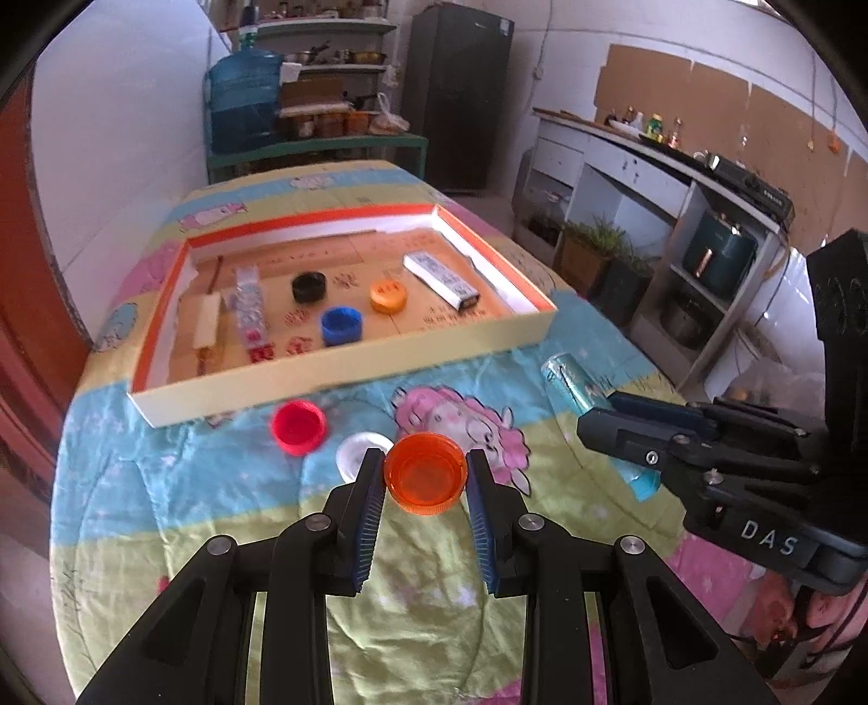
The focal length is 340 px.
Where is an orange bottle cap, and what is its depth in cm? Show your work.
Pixel: (425, 479)
Edge pixels: (425, 431), (425, 516)
Apparent span = 516 - 431 = 85 px
Real span: about 3.2 cm
Distance from the camera = focal length * real span / apparent span = 340 * 3.2 / 85 = 12.8 cm
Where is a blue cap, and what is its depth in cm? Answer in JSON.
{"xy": [341, 326], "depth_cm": 23.4}
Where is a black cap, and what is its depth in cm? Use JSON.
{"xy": [309, 284], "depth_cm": 25.8}
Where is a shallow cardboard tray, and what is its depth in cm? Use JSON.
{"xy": [346, 375], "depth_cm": 20.0}
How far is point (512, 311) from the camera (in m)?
0.287
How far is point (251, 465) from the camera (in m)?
0.159
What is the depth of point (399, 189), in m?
0.524
